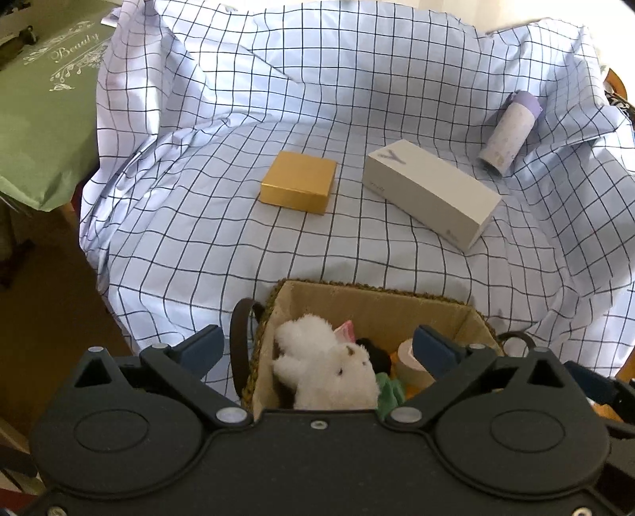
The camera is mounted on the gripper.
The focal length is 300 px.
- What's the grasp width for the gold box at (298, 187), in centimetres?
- I'd estimate 8.8 cm.
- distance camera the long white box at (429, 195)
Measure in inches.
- 13.6 in.
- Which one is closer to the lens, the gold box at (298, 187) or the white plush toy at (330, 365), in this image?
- That would be the white plush toy.
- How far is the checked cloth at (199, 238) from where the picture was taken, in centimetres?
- The depth is 34.5 cm.
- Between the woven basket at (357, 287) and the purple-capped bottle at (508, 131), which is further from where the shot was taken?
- Farther: the purple-capped bottle
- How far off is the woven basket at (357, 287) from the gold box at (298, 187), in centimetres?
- They're about 14.7 cm apart.
